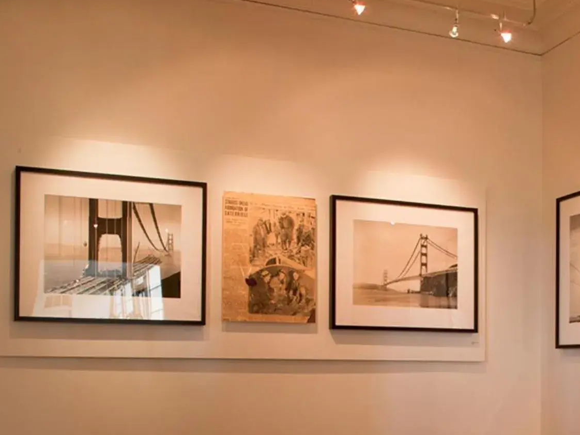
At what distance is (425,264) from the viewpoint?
659 cm

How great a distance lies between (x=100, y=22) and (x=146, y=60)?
15.0 inches

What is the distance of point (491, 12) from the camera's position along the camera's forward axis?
6.90 metres

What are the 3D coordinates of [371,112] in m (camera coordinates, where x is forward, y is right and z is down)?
(6.64, 0.61, -0.78)

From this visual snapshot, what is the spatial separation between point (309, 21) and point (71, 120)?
187 centimetres

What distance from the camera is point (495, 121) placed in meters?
7.02

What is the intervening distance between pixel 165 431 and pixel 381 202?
2192mm

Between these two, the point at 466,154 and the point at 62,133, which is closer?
the point at 62,133

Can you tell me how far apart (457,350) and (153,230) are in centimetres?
241

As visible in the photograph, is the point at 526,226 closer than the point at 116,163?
No

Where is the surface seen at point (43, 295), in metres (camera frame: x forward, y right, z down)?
(5.64, -1.51, 0.48)

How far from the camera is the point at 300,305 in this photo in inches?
244

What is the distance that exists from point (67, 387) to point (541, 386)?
139 inches

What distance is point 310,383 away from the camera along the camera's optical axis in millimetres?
6205

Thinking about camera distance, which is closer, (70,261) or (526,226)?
(70,261)

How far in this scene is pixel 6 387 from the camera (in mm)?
5564

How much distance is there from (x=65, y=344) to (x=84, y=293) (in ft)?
1.10

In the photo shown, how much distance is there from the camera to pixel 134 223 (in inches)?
231

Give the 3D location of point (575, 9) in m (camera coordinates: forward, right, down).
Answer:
(6.72, 2.17, -1.58)

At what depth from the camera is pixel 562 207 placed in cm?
675

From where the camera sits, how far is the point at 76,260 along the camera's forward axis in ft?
18.8
